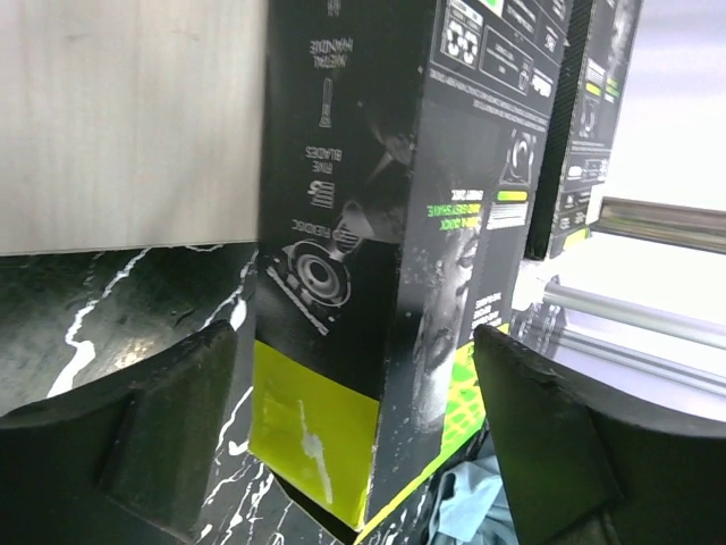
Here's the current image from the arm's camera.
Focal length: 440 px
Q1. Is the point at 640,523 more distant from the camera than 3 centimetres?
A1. yes

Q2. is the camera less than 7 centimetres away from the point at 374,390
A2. no

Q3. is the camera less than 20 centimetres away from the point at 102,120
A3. yes

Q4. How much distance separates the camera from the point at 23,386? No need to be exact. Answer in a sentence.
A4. The camera is separated from the point at 23,386 by 16 centimetres.

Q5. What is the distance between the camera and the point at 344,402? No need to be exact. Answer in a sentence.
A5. The point at 344,402 sits 13 centimetres from the camera.

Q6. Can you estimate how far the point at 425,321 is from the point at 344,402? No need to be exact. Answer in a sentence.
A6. As the crow flies, the point at 344,402 to the point at 425,321 is 3 centimetres.

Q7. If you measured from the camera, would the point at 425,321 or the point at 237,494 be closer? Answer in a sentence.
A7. Between the point at 425,321 and the point at 237,494, the one closer to the camera is the point at 425,321.

